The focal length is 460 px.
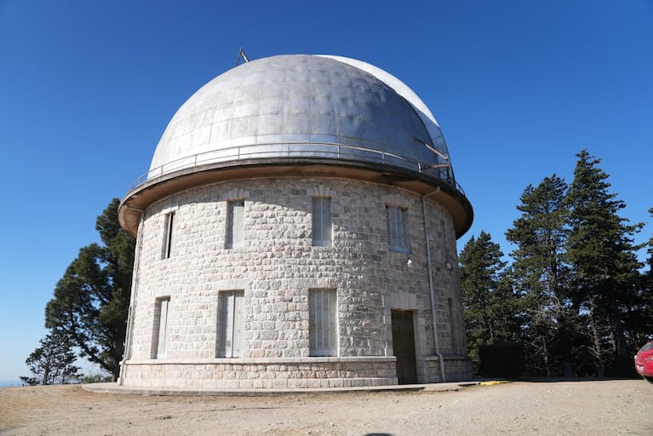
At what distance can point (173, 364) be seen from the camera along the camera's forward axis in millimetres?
13820

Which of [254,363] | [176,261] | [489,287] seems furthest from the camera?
[489,287]

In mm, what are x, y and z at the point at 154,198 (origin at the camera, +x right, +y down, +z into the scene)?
(-6357, -708, 16891)

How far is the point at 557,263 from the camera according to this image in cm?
3117

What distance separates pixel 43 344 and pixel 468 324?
1241 inches

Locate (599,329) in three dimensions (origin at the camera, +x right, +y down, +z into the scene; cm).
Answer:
(1802, 732, 3012)

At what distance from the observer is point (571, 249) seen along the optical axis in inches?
1088

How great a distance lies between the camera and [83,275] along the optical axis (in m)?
28.1

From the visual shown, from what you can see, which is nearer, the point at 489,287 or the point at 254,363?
the point at 254,363

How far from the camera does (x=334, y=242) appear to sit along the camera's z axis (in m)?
14.1

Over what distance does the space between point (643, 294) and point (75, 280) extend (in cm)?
3346

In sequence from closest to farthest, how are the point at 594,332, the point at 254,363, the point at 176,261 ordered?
the point at 254,363 < the point at 176,261 < the point at 594,332

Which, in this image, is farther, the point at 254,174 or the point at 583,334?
the point at 583,334

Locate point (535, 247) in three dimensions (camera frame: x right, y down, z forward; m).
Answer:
(14.61, 2.05, 31.88)

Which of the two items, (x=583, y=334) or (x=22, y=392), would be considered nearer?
(x=22, y=392)

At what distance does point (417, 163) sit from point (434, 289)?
4.47m

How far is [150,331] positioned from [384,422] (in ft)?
34.8

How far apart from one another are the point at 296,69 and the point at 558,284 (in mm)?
24126

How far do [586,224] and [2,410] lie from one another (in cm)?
2982

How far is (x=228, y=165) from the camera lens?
14195 millimetres

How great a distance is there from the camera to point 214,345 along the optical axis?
1334cm

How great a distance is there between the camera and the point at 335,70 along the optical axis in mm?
17719

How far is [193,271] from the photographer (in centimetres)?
1450
